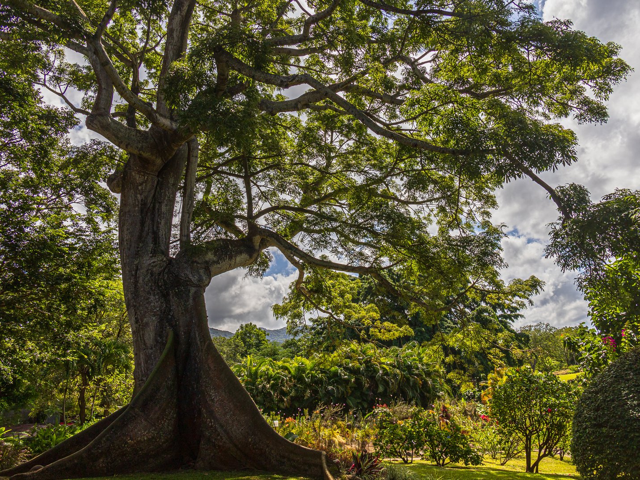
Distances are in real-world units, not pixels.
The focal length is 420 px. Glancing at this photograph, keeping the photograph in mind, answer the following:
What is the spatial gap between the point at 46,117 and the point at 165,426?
6880mm

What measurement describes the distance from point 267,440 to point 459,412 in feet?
24.7

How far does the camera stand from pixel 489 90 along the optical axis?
301 inches

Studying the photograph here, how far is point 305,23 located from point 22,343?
9.68 metres

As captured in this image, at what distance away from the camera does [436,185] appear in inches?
352

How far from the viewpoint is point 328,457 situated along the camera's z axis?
6183 mm

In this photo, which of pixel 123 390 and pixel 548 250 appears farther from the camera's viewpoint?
pixel 123 390

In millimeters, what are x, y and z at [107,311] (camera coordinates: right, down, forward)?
(-5818, 1953, 11388)

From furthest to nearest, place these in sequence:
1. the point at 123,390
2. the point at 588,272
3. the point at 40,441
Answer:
the point at 123,390, the point at 40,441, the point at 588,272

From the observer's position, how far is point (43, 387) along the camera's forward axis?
16.4 m

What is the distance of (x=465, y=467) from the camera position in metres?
8.40

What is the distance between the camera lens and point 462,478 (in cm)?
668

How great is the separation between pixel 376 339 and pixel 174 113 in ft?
28.4

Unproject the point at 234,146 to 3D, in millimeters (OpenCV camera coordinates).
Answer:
(-1357, -1493, 6599)

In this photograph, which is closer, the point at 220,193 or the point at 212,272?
the point at 212,272

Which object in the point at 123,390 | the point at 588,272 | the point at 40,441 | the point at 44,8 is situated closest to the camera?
the point at 588,272

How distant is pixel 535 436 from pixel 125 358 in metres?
14.0

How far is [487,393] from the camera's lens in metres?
12.7

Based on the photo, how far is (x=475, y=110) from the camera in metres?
6.56

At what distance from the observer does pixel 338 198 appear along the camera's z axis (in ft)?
35.0

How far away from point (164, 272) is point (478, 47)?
6.28 m

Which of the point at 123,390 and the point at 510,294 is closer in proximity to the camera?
the point at 510,294

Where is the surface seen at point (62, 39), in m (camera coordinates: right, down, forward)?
(-4.04, -3.16, 6.55)
